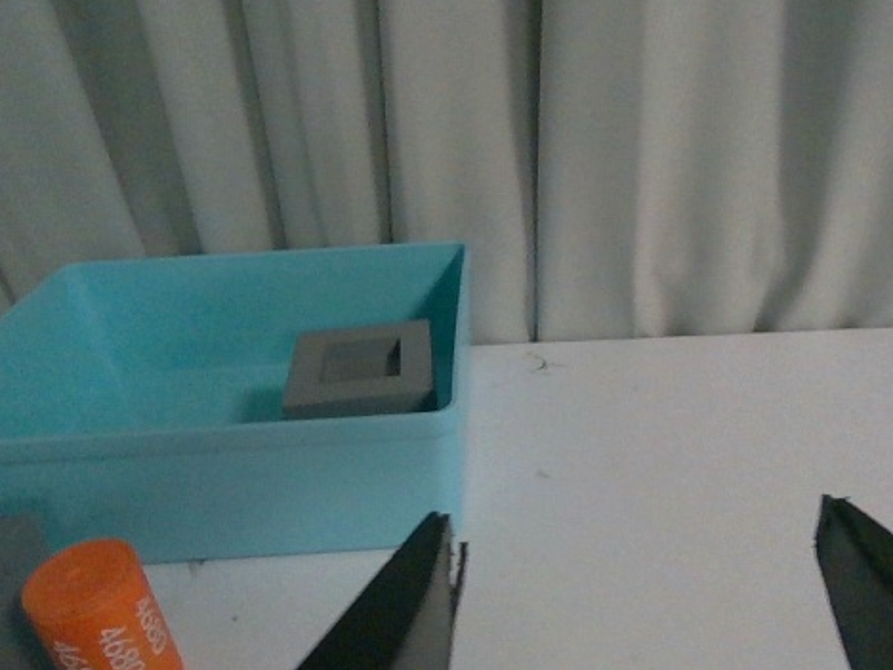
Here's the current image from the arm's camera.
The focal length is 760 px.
Which side of the orange cylinder at pixel (88, 602) would I tap, left or right as seen in the image, to move it farther from the square-recess cube at pixel (346, 371)? right
If a scanner read the photo column by column starting from the left, which would it reach first: the square-recess cube at pixel (346, 371) or the orange cylinder at pixel (88, 602)? the orange cylinder
In a coordinate system for this image where y increases upward, would the orange cylinder at pixel (88, 602) get a lower y value than the square-recess cube at pixel (346, 371)? yes
Would an on-camera flash light the square-recess cube at pixel (346, 371) less strongly than the orange cylinder at pixel (88, 602)? yes
